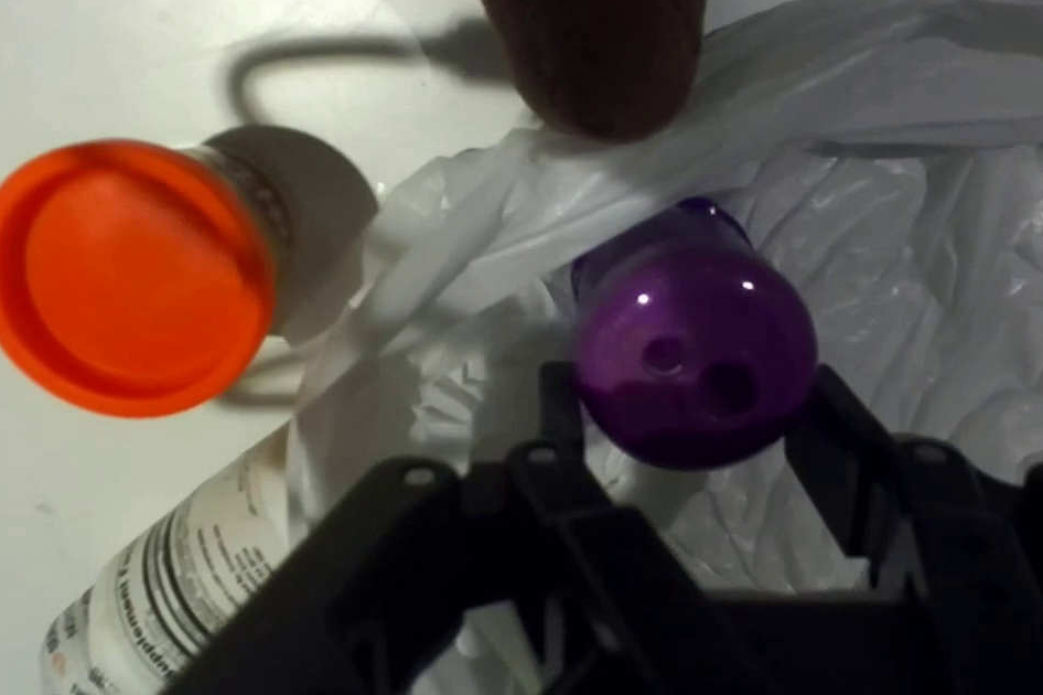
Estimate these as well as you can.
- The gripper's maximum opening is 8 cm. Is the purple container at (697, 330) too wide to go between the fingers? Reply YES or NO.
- NO
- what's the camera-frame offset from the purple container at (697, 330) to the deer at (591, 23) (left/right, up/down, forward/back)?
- 1.9 cm left / 5.3 cm up / 0.6 cm back
